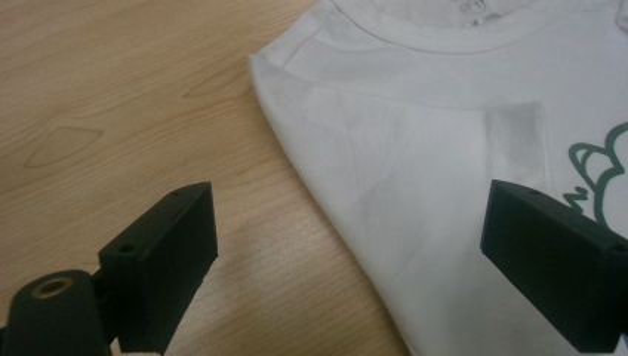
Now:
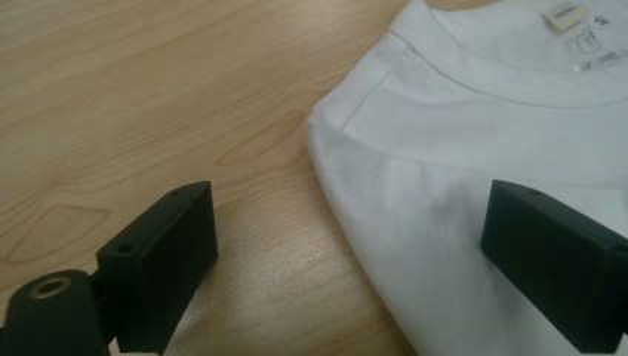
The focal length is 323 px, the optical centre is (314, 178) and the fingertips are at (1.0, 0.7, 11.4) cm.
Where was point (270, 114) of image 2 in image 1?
[226, 60]
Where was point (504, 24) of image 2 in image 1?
out of view
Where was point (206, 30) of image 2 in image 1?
out of view
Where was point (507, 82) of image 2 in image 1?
[411, 35]
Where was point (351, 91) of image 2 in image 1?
[290, 41]
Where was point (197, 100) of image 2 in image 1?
[169, 49]
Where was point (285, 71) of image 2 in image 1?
[239, 27]
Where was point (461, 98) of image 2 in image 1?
[374, 46]
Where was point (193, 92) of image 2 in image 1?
[165, 43]
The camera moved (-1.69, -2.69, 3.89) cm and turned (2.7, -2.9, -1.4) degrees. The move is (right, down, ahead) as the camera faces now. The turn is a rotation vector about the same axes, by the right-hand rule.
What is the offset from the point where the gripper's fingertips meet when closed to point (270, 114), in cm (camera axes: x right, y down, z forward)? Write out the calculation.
In image 1: (226, 60)
Lens distortion: small
Without the rotation = (226, 60) rotated by (-2.7, 2.9, 1.4) degrees = (247, 76)
Shift in y = 76 - 114 = -38 px
Pixels from centre = 76 - 178 = -102 px
Depth = (focal length * move down - pixels from centre * move ahead) / shift = (323 * (-2.69) - (-102) * 3.89) / (-38) = (-868.87 - (-396.78)) / (-38) = -472.09 / (-38) = 12.4 cm
Right of the camera = (x - centre x) * depth / focal length = (270 - 314) * 12.4 / 323 = -1.7 cm
Down from the camera = (y - centre y) * depth / focal length = (114 - 178) * 12.4 / 323 = -2.5 cm
Offset = (right, down, depth) - fingertips = (-1.7, -2.5, 12.4) - (1.0, 0.7, 11.4) = (-2.7, -3.2, 1.0) cm
Between the fingers? no
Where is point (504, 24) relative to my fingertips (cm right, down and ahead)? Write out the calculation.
In image 1: out of view, so can't triangulate
Depth: about 14.2 cm
Right of the camera = (x - centre x) * depth / focal length = (504 - 314) * 14.2 / 323 = 8.4 cm
Down from the camera = (y - centre y) * depth / focal length = (24 - 178) * 14.2 / 323 = -6.8 cm
Offset = (right, down, depth) - fingertips = (8.4, -6.8, 14.2) - (1.0, 0.7, 11.4) = (7.4, -7.5, 2.8) cm
Between the fingers? no
